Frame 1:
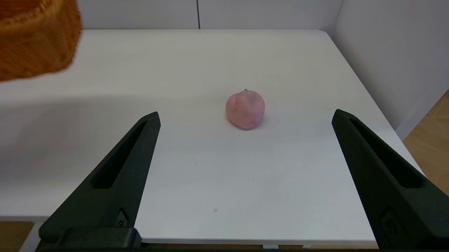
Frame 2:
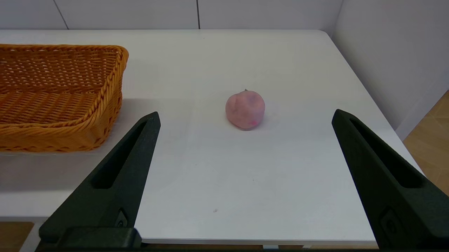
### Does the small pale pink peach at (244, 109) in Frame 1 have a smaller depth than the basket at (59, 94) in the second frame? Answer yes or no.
Yes

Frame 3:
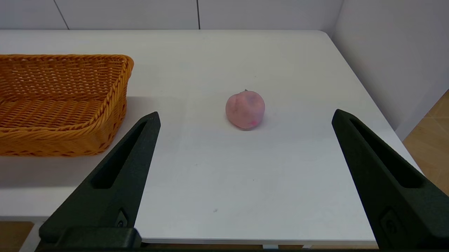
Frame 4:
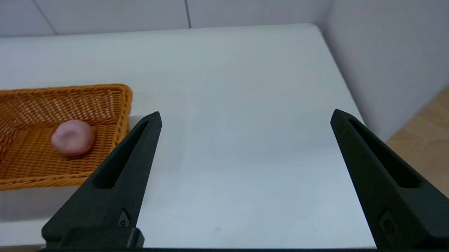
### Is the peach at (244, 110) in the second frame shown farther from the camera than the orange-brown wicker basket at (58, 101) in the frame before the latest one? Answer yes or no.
No

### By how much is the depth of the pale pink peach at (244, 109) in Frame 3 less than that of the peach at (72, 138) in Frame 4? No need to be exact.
55 millimeters

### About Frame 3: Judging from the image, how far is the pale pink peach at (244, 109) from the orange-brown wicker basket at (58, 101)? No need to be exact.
369 millimeters

